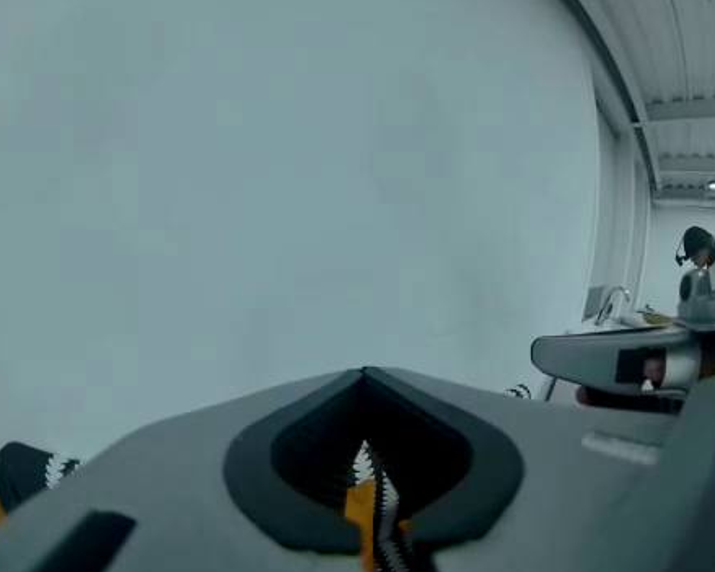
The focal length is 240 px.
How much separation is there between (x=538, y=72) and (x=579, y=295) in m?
1.021

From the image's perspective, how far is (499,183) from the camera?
1.831 feet

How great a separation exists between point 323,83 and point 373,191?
0.705 ft

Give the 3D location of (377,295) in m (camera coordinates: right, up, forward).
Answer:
(0.037, -0.019, 0.469)

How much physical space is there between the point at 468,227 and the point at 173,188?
1.930 ft

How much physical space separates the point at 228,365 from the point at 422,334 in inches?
15.54

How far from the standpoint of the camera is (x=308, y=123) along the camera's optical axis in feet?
1.142

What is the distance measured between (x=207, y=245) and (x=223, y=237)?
28mm

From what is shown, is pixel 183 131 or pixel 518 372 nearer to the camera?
pixel 183 131

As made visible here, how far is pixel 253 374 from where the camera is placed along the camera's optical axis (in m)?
0.401

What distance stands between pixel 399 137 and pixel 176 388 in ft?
1.997

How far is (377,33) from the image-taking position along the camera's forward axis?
1.140 feet

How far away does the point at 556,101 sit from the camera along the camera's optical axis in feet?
2.105

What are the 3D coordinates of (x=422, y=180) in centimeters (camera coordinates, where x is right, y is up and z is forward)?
(13.3, 21.2, 45.9)

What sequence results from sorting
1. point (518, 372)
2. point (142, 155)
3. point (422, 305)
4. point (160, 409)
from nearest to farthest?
point (142, 155) < point (160, 409) < point (422, 305) < point (518, 372)

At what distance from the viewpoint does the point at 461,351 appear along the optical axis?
2.040ft

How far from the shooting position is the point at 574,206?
0.805 metres

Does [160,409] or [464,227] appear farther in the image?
[464,227]

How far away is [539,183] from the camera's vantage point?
2.127 feet

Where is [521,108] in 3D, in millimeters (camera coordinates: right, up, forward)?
(513, 527, 555)

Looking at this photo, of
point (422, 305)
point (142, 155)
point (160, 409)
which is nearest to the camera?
point (142, 155)

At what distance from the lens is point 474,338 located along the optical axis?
63.5 cm

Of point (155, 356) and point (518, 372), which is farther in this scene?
point (518, 372)
